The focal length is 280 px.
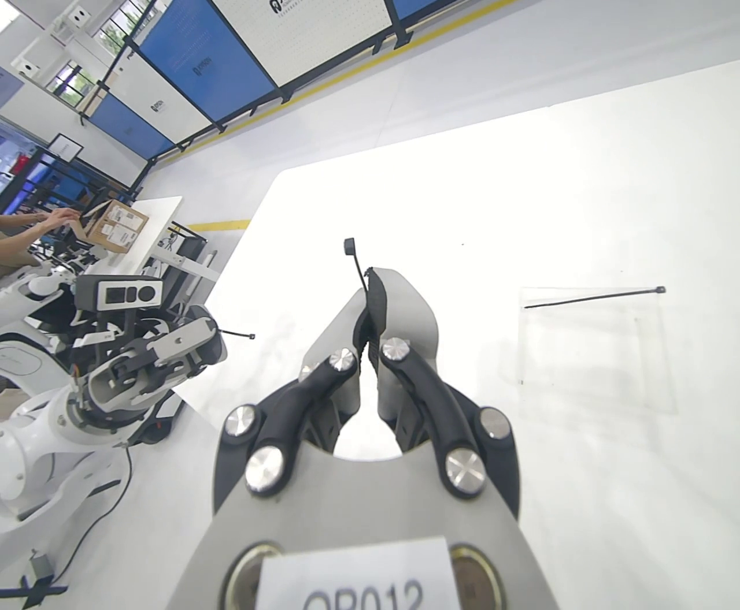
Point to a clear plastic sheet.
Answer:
(600,358)

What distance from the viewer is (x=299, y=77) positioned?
246.1 cm

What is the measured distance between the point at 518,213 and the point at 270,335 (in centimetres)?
41.4

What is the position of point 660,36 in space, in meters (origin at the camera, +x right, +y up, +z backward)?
(1.089, 0.967, -0.983)

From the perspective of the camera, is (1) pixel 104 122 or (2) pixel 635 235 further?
(1) pixel 104 122

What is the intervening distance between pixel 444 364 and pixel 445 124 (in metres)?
1.486

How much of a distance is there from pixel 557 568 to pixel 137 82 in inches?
187.70

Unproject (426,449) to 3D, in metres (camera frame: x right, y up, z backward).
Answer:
(0.012, -0.038, -0.061)

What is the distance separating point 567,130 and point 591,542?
420 millimetres

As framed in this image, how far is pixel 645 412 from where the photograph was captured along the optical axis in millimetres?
201

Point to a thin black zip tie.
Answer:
[236, 334]

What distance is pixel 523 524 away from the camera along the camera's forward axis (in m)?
0.205

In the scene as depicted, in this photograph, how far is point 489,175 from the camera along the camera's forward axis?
364 mm

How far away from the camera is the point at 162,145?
3.835m

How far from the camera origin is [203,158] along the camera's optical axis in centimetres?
325.5

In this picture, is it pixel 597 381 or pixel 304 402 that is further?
pixel 597 381

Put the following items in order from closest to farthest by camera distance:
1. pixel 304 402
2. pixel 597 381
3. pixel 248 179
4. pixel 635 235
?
1. pixel 304 402
2. pixel 597 381
3. pixel 635 235
4. pixel 248 179

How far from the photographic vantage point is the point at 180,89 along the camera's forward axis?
2939 millimetres

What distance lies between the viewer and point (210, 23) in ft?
7.314
